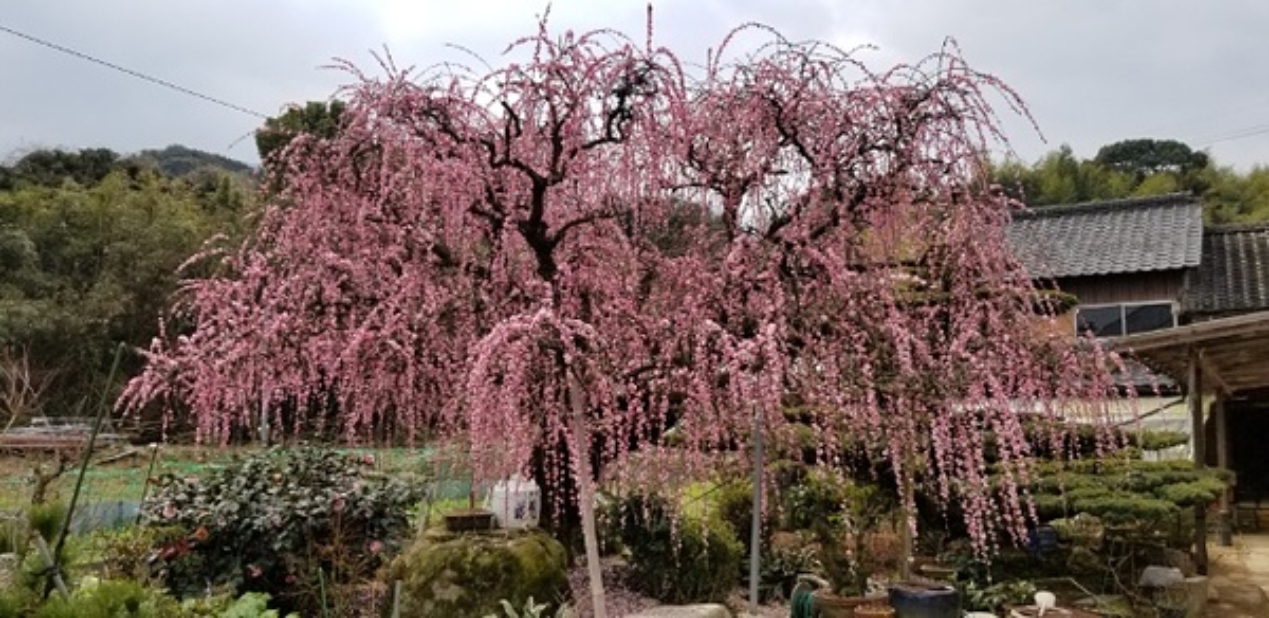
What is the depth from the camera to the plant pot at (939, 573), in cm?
705.5
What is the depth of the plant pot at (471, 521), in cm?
567.4
